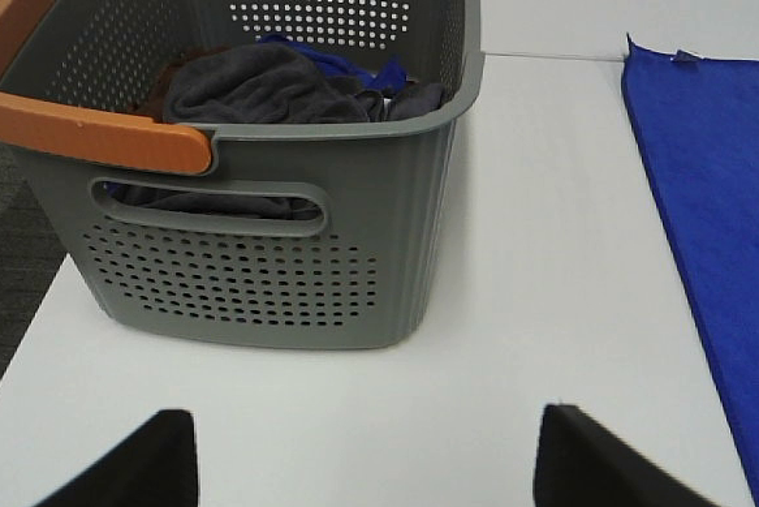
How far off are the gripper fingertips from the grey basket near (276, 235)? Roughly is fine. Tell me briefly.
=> 22 centimetres away.
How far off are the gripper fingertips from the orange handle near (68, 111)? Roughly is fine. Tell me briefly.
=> 24 centimetres away.
